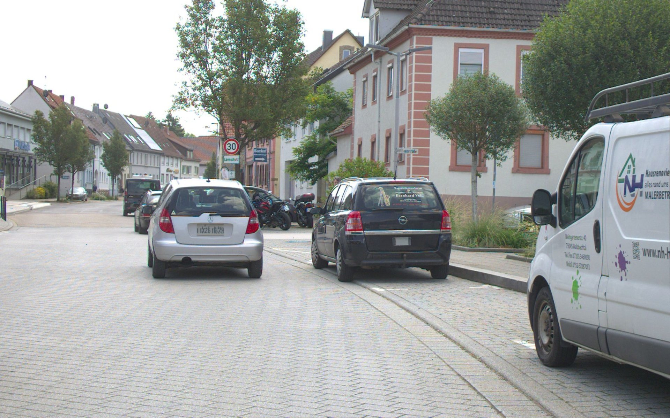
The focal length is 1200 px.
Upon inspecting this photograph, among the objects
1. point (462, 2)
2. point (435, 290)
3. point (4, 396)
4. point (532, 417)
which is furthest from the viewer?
point (462, 2)

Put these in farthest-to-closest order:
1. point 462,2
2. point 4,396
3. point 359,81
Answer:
point 359,81 > point 462,2 > point 4,396

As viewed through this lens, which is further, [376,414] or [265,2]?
[265,2]

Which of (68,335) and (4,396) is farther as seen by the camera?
(68,335)

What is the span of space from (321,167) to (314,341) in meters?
50.4

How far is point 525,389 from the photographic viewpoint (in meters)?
8.76

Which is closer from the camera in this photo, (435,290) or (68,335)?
(68,335)

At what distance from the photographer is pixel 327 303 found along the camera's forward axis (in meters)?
15.3

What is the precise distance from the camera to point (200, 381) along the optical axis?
9188 mm

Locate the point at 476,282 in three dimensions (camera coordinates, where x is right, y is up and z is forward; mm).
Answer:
(2182, -1171, 18143)

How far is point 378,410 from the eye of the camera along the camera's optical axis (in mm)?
8105

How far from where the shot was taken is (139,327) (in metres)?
12.7

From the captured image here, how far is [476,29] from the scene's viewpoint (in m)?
41.9

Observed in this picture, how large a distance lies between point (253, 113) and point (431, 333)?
3181 cm

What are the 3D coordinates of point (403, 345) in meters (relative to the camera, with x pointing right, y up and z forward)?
(0.66, -1.31, 11.21)

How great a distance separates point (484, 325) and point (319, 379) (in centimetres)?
369

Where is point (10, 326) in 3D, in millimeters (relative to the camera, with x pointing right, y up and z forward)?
(-3387, -1274, 12590)

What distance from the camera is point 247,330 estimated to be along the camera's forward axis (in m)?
12.4

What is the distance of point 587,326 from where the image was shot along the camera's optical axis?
343 inches

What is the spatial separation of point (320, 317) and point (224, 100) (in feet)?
95.7

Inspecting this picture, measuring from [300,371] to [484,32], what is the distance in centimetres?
3357

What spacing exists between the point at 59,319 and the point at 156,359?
3.43m

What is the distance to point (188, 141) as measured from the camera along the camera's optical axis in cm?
4363
